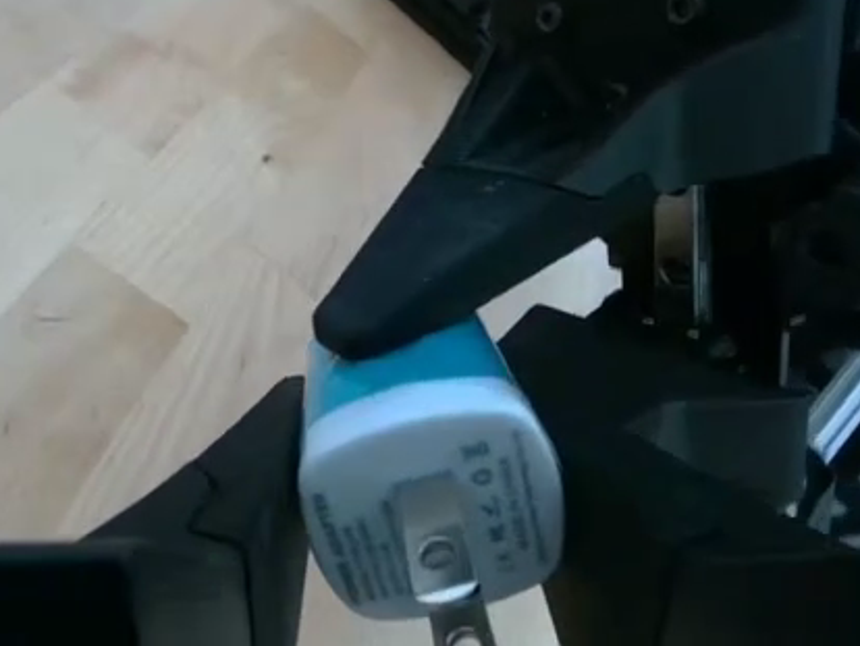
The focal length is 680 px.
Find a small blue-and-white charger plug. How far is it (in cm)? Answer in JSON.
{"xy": [428, 464], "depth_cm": 7.5}
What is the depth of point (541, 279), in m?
0.36
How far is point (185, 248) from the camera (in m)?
0.24
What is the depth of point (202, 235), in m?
0.25
